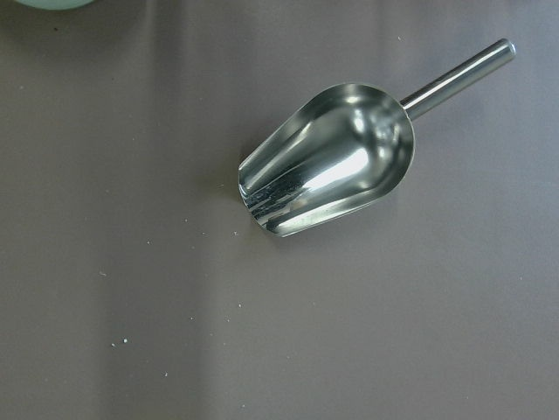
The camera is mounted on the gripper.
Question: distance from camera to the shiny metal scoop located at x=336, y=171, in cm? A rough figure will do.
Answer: ~33 centimetres.

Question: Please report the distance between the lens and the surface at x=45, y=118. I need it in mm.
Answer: ~348 millimetres.

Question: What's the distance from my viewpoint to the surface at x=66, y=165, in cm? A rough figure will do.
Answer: ~35 centimetres.

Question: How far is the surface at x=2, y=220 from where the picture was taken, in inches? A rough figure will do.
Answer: ~14 inches.

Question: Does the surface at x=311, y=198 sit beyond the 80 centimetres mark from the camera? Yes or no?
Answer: No.

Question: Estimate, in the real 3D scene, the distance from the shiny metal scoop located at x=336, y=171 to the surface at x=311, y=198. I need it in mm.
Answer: ~30 millimetres.

